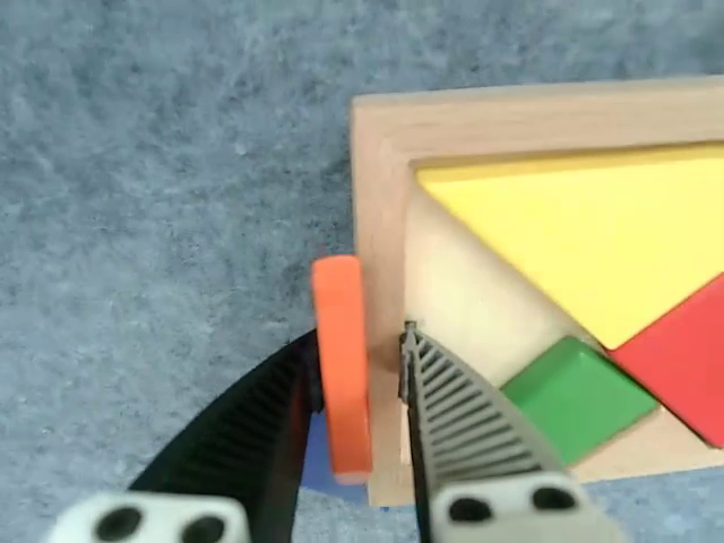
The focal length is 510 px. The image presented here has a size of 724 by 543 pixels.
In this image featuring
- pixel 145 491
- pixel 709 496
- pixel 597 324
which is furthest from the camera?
pixel 709 496

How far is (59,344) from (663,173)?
0.168 meters

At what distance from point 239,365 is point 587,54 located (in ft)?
0.414

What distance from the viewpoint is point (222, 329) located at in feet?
0.503

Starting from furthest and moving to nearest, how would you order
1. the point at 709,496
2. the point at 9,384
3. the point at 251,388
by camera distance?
the point at 709,496 > the point at 9,384 > the point at 251,388

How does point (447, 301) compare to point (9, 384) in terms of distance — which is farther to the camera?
point (9, 384)

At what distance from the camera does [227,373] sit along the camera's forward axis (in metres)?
0.163

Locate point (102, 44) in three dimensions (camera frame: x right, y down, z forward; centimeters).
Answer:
(-5.5, -4.8, 10.8)

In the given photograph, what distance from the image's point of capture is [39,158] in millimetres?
124

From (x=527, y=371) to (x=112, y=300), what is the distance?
123mm

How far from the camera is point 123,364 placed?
16.2cm

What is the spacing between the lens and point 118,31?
107mm

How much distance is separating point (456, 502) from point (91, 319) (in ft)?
0.403

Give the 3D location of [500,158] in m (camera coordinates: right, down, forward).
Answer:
(0.028, -0.024, 0.105)

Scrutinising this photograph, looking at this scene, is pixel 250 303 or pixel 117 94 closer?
pixel 117 94

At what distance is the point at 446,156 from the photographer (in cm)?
10.4

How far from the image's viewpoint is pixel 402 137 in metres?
0.102

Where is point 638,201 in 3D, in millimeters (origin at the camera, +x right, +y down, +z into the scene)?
(57, -15, 107)

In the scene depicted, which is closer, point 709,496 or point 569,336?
point 569,336

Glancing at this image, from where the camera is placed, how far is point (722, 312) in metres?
0.126

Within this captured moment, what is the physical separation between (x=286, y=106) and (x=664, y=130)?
0.257ft

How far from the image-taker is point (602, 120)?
100mm

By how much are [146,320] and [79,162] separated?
4.9 cm
